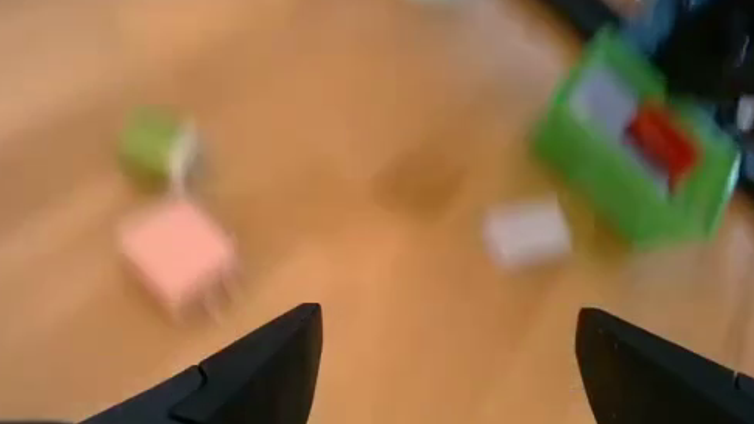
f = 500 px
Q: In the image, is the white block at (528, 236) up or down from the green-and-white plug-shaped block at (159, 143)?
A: down
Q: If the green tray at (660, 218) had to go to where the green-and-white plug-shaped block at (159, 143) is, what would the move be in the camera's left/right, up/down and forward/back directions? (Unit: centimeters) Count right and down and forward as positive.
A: -30.8, -3.3, -10.7
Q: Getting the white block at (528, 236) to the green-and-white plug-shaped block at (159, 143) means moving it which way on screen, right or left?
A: left
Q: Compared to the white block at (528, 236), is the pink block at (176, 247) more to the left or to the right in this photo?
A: left
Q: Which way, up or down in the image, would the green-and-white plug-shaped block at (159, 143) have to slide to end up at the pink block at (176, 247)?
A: down
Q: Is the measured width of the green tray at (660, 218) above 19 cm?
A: no
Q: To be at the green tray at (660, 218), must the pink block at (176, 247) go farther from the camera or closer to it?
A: farther
